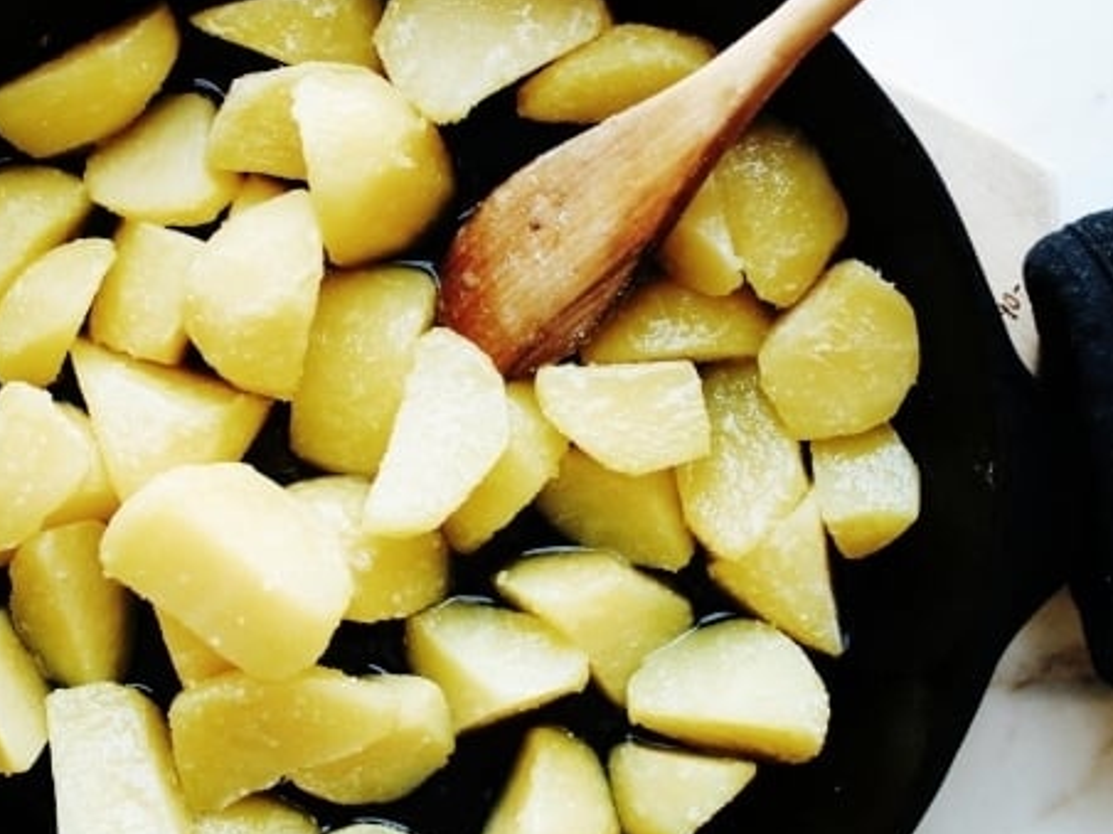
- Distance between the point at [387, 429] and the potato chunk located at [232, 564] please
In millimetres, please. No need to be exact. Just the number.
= 58
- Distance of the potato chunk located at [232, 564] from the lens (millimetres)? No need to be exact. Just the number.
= 596
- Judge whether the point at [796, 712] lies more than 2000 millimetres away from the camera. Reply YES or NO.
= NO
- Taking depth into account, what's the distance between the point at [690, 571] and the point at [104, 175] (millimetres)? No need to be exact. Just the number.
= 165
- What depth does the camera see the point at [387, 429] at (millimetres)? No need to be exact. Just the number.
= 638
